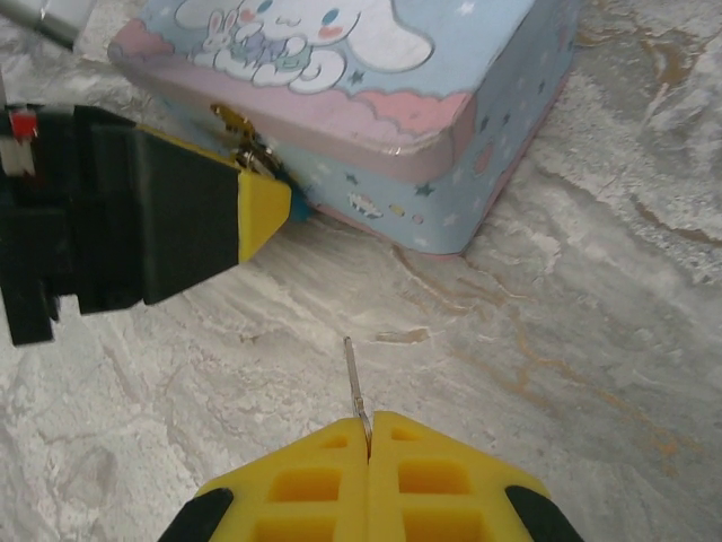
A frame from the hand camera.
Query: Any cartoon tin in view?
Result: Yep
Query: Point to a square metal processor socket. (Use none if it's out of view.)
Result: none
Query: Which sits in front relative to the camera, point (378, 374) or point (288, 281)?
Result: Point (378, 374)
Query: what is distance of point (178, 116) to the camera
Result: 186 mm
